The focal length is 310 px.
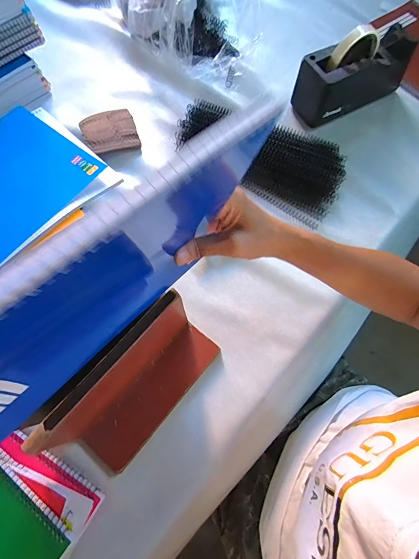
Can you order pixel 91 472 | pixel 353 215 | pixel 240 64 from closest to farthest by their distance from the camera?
pixel 91 472
pixel 353 215
pixel 240 64

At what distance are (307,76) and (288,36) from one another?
243 millimetres

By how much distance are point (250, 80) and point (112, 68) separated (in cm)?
28.7

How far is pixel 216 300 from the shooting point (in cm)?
47.2

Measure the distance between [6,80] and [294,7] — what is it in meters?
0.642

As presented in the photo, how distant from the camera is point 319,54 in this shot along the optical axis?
515 millimetres

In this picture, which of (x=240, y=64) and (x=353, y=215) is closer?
(x=353, y=215)

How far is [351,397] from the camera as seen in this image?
0.505 m

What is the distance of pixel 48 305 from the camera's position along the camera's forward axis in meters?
0.275

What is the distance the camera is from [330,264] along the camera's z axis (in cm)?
33.7

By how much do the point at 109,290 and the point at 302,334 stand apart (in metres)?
0.289

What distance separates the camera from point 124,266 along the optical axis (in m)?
0.317

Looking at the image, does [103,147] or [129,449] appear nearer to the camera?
[129,449]

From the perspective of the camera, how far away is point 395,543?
0.179 metres

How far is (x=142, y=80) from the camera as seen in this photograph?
623mm

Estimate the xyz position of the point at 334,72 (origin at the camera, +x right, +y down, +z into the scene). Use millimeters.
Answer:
(204, -335, 503)

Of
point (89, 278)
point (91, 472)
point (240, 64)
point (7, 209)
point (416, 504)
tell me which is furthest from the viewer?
point (240, 64)

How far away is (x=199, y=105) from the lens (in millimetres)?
591

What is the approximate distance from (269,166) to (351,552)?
0.499m

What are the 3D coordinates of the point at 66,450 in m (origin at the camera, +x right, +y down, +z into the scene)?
(-0.183, 0.220, 0.398)

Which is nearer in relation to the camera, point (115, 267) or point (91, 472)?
point (115, 267)

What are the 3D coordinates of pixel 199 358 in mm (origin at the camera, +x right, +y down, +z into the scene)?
(-13, 109, 427)

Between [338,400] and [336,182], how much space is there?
367mm
